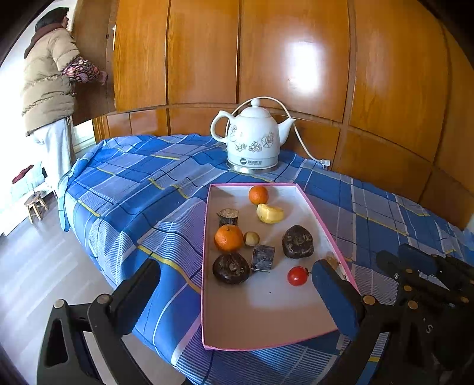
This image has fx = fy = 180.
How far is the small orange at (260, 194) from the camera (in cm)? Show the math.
True size: about 3.8 cm
Edge pixels: (248, 196), (268, 193)
Apparent size = sqrt((268 - 248)^2 + (196 - 193)^2) = 20 px
Distance from the camera = focal length * true size / apparent size = 180 * 3.8 / 20 = 34.2 cm
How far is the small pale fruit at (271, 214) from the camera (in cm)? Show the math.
True size: about 4.9 cm
Edge pixels: (256, 211), (283, 218)
Apparent size = sqrt((283 - 256)^2 + (218 - 211)^2) = 28 px
Distance from the camera = focal length * true size / apparent size = 180 * 4.9 / 28 = 31.5 cm
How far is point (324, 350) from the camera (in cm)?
14.1
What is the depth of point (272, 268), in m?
0.238
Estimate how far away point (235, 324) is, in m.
0.173
